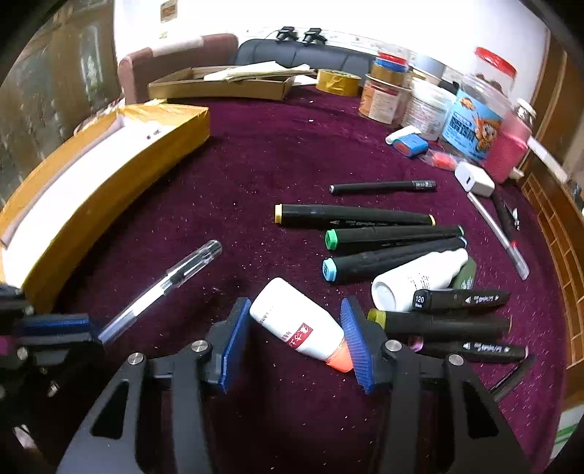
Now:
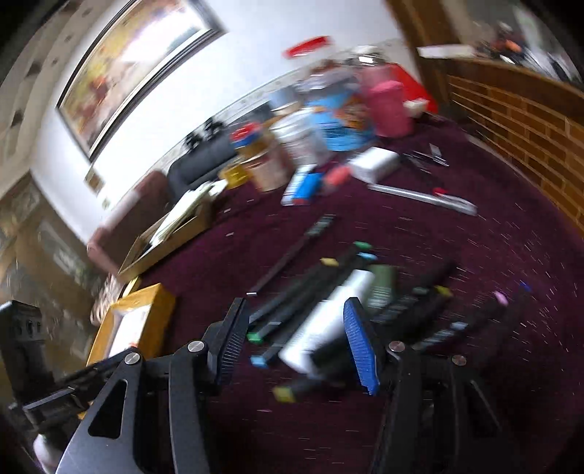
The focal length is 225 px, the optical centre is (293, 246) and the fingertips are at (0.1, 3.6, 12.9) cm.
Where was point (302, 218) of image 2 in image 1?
[400, 163]
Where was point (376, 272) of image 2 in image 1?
[469, 263]
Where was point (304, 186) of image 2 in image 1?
[414, 143]
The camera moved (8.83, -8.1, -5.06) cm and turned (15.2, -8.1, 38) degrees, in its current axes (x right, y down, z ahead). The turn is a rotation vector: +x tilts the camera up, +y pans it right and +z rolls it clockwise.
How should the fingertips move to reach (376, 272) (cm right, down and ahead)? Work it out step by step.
Match in image 1: (469, 263)
Lens distortion: too large to triangulate
Estimated depth ≈ 18.9 cm
Right of the camera ≈ 7.4 cm
Down from the camera ≈ 2.3 cm
Offset = (right, down, depth) - fingertips = (7.4, 2.3, 18.9) - (0.1, 3.6, 12.9) = (7.3, -1.3, 6.0) cm
Between the fingers? no
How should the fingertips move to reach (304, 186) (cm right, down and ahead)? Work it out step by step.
Match in image 1: (414, 143)
Lens distortion: large, but it mostly cancels out here
Corrected for the turn = (414, 143) rotated by (-15.2, 8.1, -38) degrees = (370, 144)
Disparity in x = 370 - 304 = 66 px
Pixels from centre = 370 - 293 = 77 px
Depth = (focal length × move right - pixels from centre × move ahead) / disparity = (225 × 8.83 - 77 × (-5.06)) / 66 = (1986.75 - (-389.62)) / 66 = 2376.37 / 66 = 36.0 cm
Right of the camera ≈ 1.9 cm
Down from the camera ≈ -9.9 cm
Offset = (right, down, depth) - fingertips = (1.9, -9.9, 36.0) - (0.1, 3.6, 12.9) = (1.8, -13.5, 23.1) cm
Between the fingers? no
